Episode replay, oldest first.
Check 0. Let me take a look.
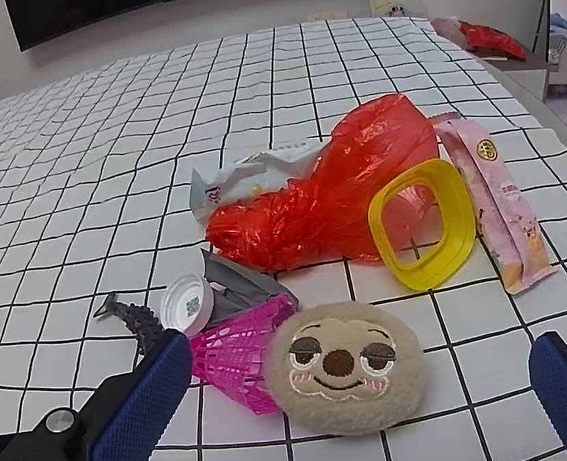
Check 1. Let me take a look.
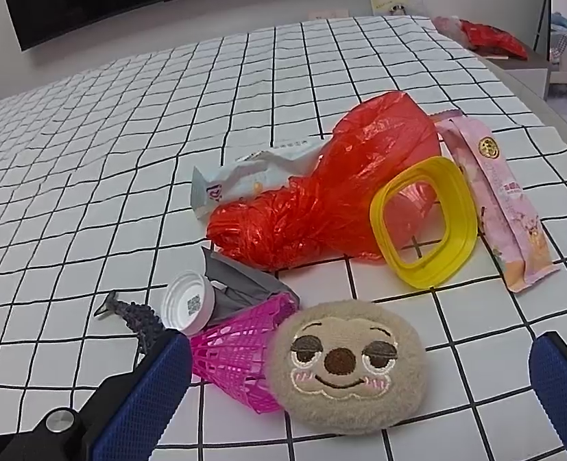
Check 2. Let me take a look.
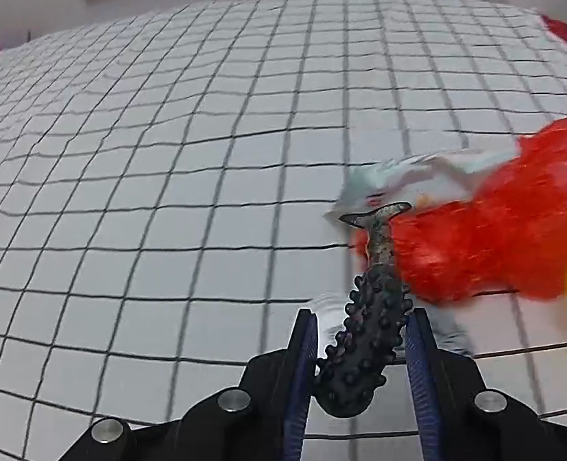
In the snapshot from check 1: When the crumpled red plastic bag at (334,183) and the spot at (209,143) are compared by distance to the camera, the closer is the crumpled red plastic bag at (334,183).
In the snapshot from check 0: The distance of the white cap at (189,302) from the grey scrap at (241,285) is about 0.040 metres.
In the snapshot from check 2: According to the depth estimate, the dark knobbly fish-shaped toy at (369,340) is 0.119 metres from the camera.
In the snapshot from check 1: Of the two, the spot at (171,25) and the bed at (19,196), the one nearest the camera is the bed at (19,196).
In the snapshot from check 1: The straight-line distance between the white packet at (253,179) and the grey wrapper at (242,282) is 0.072 metres.
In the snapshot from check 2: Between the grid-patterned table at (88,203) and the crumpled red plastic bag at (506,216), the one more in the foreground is the crumpled red plastic bag.
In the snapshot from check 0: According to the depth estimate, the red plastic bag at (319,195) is 0.251 metres from the camera.
